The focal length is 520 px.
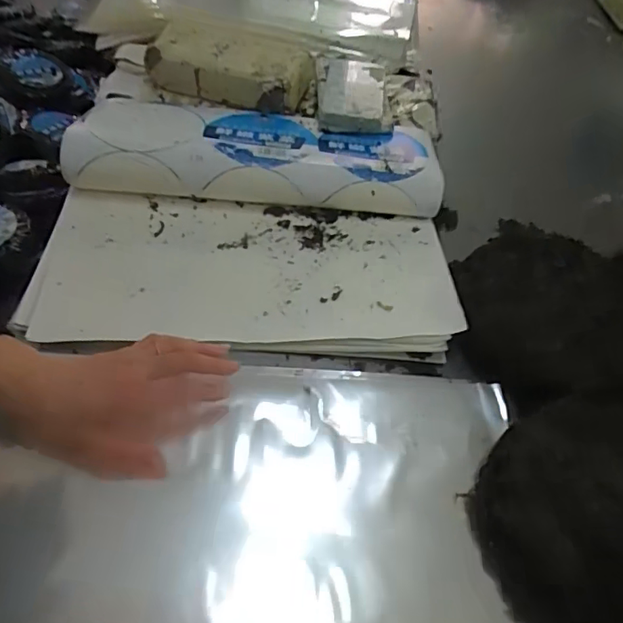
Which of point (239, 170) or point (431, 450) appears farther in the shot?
point (239, 170)

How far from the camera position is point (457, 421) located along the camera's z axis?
47.6 centimetres

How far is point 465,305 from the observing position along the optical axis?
53.1cm

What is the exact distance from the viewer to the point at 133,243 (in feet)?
1.902

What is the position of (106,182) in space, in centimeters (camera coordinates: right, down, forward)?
(-23.3, -14.7, 59.8)

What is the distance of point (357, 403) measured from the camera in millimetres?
474

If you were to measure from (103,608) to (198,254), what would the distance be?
391 mm

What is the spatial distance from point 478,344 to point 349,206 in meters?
0.231

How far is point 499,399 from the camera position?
0.493 metres

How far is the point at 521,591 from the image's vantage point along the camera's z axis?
402mm

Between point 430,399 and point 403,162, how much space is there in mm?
304

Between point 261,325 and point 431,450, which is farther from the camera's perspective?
point 261,325

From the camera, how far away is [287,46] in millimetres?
737

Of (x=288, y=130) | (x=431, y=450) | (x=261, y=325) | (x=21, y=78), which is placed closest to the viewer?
(x=431, y=450)

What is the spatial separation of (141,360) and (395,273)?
289 mm

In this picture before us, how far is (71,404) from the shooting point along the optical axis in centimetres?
39.3

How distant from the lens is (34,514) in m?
0.561

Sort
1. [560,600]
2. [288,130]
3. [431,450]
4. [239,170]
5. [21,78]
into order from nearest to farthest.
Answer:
1. [560,600]
2. [431,450]
3. [239,170]
4. [288,130]
5. [21,78]

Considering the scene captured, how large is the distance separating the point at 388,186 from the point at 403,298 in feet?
0.481

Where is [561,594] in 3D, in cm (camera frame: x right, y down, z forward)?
(18.5, 21.0, 38.9)

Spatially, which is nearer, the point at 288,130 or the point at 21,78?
the point at 288,130

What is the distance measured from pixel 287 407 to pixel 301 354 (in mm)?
70

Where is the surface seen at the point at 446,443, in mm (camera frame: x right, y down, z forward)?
(119, 117, 464)
